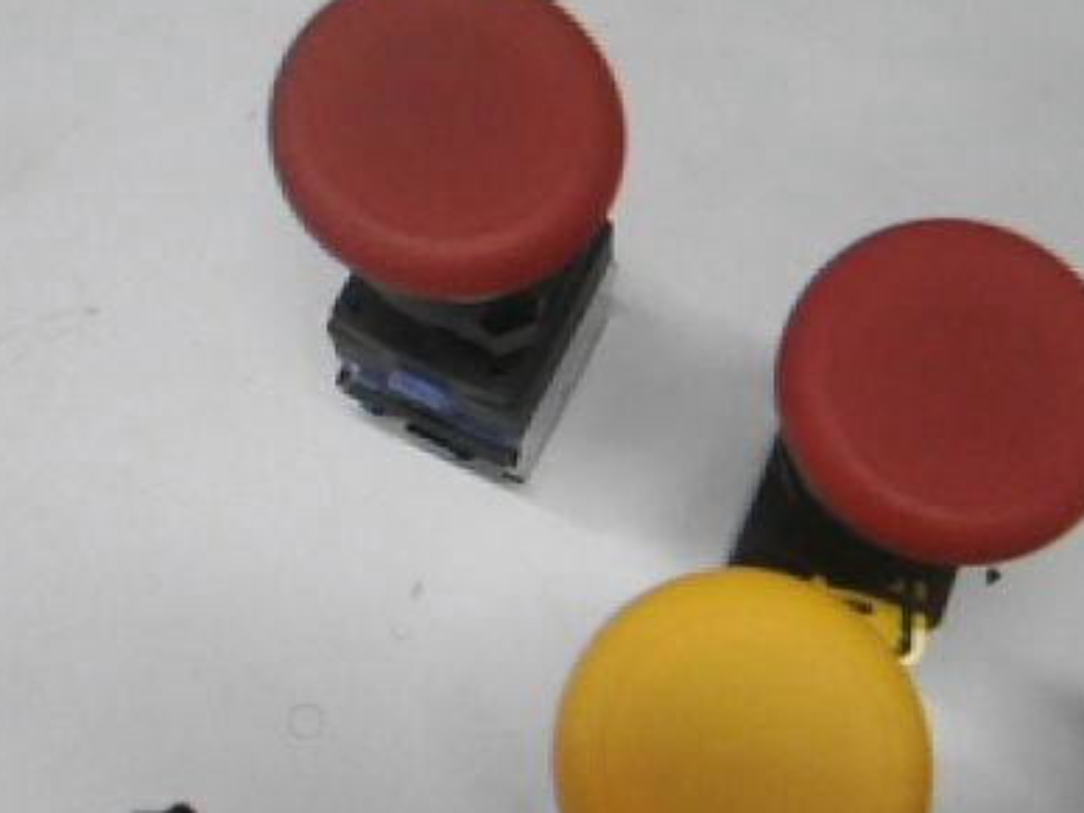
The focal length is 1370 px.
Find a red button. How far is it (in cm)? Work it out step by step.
Position in the image: (445, 115)
Edges: (272, 134), (621, 134)
Span in pixels = 621 − 272 = 349 px
Actual span ≈ 3.7 cm
Depth = focal length × actual span ÷ span in pixels = 1370 × 3.7 ÷ 349 = 14.5 cm
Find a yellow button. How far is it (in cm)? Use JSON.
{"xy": [744, 752], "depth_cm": 13.5}
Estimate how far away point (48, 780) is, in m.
0.202
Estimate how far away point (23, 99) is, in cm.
22.4
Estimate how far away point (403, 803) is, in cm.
20.5
